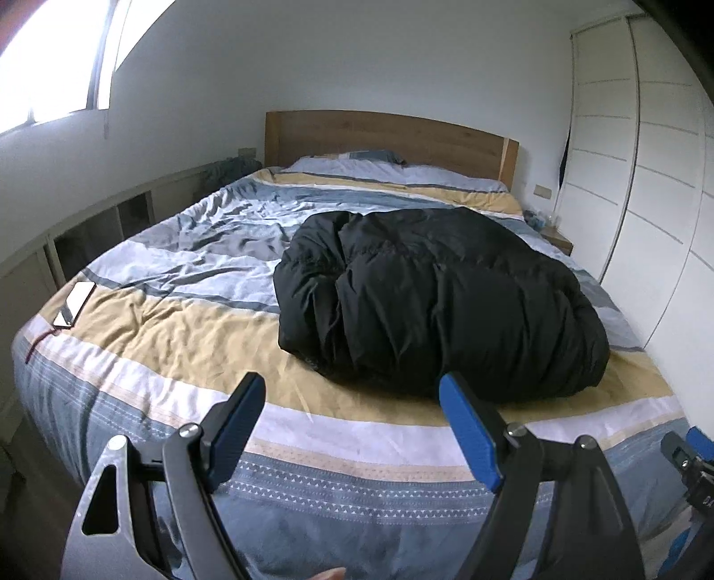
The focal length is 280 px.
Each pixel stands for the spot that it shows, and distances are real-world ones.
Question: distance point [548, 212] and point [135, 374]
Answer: Around 253.8 cm, point to point.

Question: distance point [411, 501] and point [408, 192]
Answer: Around 147.6 cm, point to point.

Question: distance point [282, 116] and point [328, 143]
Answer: Around 42.4 cm, point to point.

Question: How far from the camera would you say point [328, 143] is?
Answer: The depth is 171.2 cm.

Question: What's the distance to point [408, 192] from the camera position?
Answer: 142.7 cm from the camera.

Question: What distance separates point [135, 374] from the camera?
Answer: Point [135, 374] sits about 31.1 cm away.

